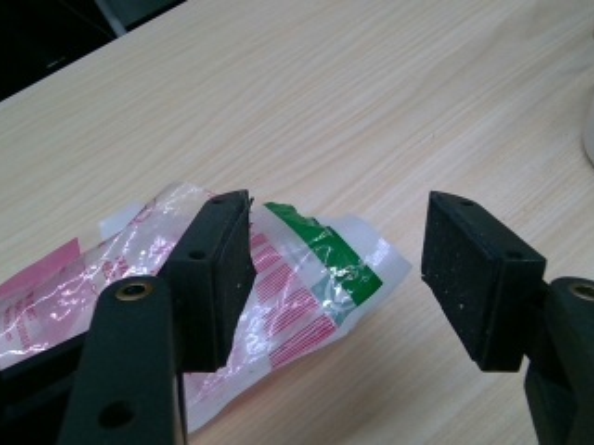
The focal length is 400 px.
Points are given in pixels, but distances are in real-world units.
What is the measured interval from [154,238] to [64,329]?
50mm

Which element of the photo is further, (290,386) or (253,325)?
(290,386)

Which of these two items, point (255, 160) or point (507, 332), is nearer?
point (507, 332)

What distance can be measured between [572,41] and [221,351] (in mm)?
295

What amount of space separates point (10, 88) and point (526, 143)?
177.2cm

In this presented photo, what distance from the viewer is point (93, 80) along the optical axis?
40.5 cm

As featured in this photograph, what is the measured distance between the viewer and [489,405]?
145 millimetres

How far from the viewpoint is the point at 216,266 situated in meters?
0.076

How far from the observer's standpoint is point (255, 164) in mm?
262

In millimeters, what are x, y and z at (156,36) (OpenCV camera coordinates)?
(-149, -199, 433)

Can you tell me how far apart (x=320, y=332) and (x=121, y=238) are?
0.332 feet

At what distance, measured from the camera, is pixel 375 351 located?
0.169 metres

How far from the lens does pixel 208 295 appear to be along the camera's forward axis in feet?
0.248

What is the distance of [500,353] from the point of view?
79mm

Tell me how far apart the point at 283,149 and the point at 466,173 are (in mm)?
114

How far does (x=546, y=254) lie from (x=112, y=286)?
6.87 inches

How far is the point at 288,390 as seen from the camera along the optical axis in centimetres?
16.9

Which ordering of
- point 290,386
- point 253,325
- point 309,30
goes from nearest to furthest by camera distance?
point 253,325 < point 290,386 < point 309,30

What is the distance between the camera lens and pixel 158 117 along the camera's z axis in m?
0.328

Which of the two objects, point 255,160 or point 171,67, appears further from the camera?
point 171,67

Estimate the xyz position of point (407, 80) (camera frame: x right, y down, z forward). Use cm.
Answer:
(7.6, -9.7, 27.3)

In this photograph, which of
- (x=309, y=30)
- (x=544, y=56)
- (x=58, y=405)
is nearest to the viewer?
(x=58, y=405)

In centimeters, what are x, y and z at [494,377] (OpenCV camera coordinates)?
(7.6, 5.9, 15.0)
